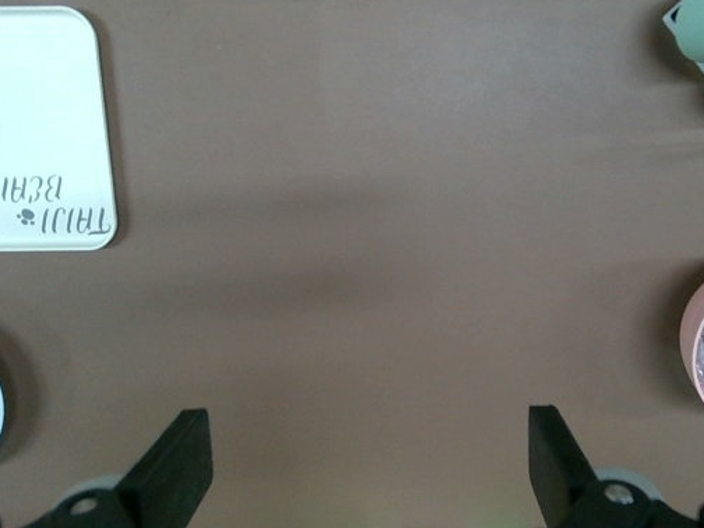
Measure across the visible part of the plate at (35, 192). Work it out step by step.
Real size: about 27.0 cm
Edge pixels: (37, 7), (37, 249)
Apparent size = 249 - 7 = 242 px
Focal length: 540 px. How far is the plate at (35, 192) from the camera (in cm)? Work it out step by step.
Depth = focal length * real size / apparent size = 540 * 27.0 / 242 = 60.2 cm
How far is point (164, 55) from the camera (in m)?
0.59
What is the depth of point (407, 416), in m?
0.67
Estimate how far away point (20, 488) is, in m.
0.69
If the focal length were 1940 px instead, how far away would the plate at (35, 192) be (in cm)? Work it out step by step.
Depth = focal length * real size / apparent size = 1940 * 27.0 / 242 = 216.4 cm
